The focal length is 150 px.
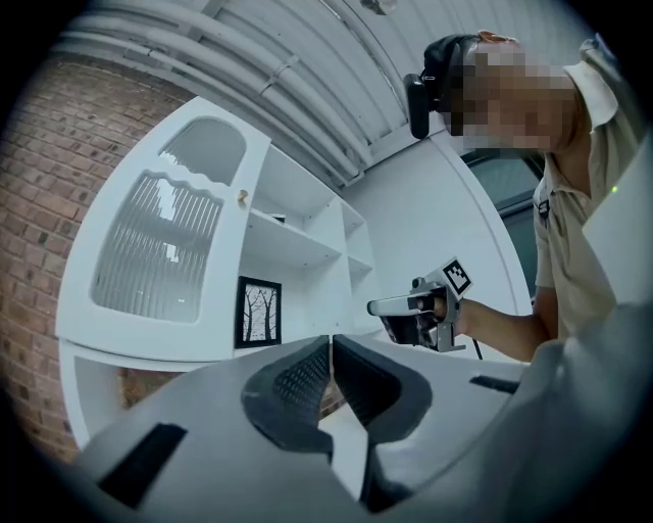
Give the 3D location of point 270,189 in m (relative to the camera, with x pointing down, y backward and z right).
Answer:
(-0.325, -0.651, -0.262)

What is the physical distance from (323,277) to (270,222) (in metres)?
0.343

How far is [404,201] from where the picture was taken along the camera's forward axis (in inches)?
43.52

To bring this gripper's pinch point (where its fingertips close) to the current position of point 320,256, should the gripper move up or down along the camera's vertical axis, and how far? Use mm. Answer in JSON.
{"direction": "up", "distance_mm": 65}

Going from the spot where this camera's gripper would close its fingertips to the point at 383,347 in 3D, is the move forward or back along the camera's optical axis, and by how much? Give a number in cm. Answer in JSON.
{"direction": "back", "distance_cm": 3.0}

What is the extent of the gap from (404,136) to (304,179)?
3.997 ft

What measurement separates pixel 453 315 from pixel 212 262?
0.410 metres

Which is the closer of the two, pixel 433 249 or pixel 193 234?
pixel 193 234

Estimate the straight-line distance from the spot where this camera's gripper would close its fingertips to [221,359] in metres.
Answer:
0.230

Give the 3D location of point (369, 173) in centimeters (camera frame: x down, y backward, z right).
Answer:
(-87.5, -140.5, 42.4)

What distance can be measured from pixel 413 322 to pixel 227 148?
1.918 ft

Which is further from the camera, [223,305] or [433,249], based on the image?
[433,249]

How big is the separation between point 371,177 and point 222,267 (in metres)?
1.530

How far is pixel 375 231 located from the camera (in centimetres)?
121.8

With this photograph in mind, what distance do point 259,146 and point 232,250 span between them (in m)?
0.362

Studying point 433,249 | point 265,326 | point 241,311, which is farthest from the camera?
point 433,249

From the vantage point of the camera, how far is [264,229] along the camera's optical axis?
1.361ft

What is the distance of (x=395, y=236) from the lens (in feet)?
3.610

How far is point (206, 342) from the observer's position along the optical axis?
0.624ft

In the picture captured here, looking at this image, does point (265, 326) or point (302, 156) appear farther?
point (302, 156)

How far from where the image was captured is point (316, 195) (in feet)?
2.359

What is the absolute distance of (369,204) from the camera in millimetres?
1319

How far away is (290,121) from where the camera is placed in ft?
2.759

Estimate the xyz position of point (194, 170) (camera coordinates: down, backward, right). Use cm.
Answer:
(-19.6, -24.4, -29.0)

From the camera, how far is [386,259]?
110.6 centimetres

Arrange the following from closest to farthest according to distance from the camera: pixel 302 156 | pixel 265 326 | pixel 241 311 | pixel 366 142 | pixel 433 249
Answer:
pixel 241 311
pixel 265 326
pixel 433 249
pixel 302 156
pixel 366 142

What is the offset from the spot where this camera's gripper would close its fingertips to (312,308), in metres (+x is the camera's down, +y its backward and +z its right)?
(0.162, -0.543, -0.074)
